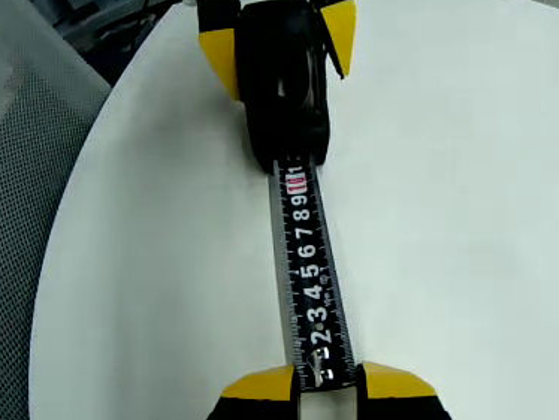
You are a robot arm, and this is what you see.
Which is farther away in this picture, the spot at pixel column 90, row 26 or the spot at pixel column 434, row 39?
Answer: The spot at pixel column 90, row 26 sits farther back.
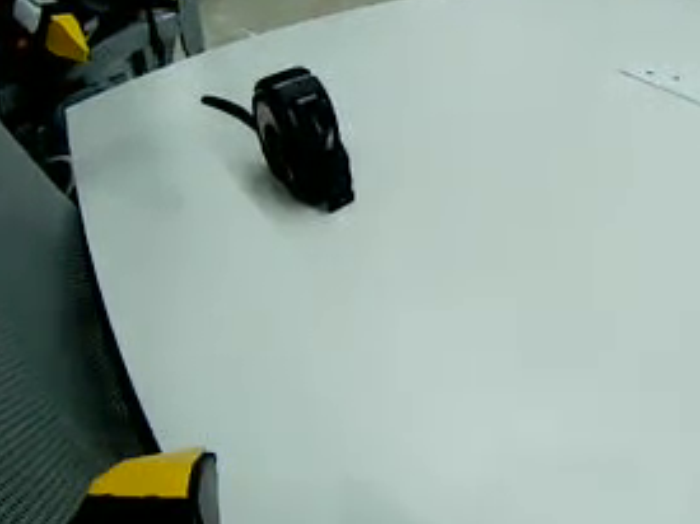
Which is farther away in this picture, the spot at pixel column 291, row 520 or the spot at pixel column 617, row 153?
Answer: The spot at pixel column 617, row 153 sits farther back.
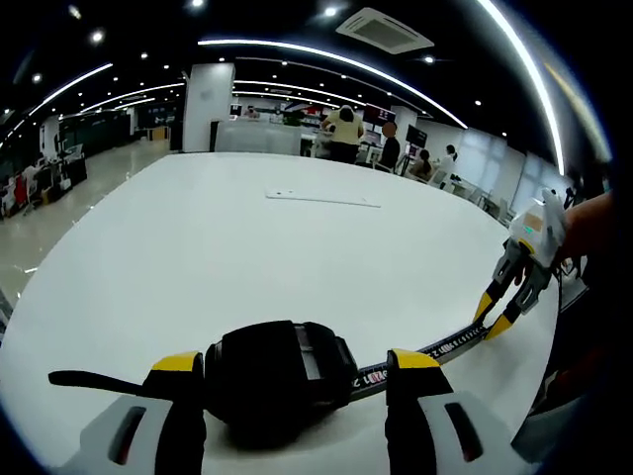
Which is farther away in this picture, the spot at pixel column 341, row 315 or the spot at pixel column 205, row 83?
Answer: The spot at pixel column 205, row 83 sits farther back.
